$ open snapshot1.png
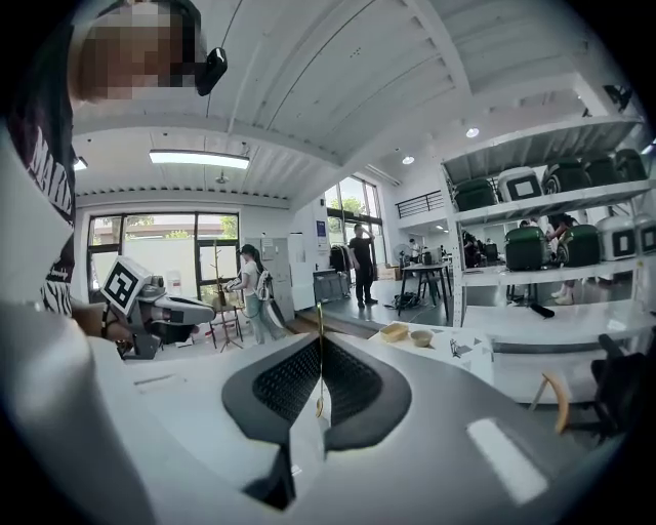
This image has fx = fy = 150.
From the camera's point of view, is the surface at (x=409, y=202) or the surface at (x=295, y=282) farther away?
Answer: the surface at (x=409, y=202)
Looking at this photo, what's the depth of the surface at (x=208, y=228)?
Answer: 2.84 meters
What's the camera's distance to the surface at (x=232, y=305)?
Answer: 2.52 meters
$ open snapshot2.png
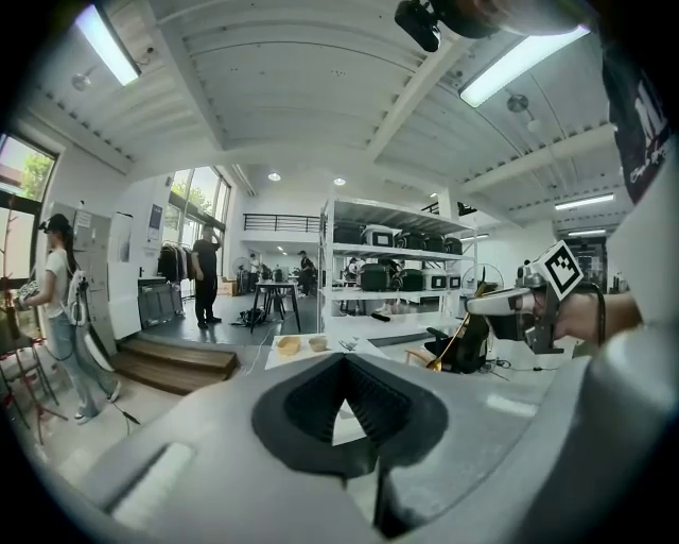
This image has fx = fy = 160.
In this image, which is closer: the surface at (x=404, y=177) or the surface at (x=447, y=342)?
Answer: the surface at (x=447, y=342)
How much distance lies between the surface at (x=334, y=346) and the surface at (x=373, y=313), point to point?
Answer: 1.12 meters
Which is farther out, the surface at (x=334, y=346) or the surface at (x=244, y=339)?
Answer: the surface at (x=244, y=339)
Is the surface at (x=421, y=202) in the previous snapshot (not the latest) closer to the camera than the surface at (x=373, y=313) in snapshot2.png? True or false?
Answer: false
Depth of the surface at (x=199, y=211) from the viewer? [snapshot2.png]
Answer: 3.59 meters
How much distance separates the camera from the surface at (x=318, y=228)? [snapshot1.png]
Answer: 4.24 meters
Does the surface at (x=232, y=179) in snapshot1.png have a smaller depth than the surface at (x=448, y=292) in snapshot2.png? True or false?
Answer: false
